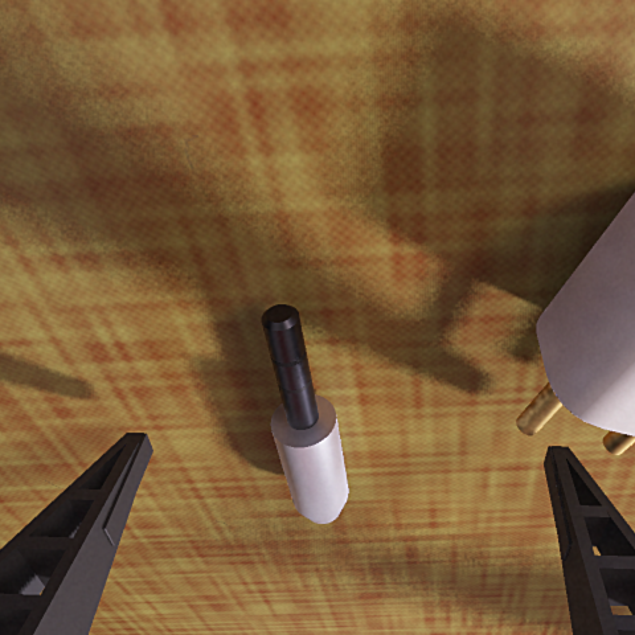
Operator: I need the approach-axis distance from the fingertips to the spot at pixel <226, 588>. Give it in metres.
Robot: 0.016 metres from the fingertips.
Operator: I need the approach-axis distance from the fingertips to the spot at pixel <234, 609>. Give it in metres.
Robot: 0.018 metres from the fingertips.
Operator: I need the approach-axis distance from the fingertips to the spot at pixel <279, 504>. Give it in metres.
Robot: 0.012 metres from the fingertips.
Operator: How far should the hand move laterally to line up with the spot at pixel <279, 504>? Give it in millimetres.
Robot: Maybe 21 millimetres left.
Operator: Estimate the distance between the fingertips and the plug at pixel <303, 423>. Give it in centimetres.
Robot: It's 1.2 centimetres.
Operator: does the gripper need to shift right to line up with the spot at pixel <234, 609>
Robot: no
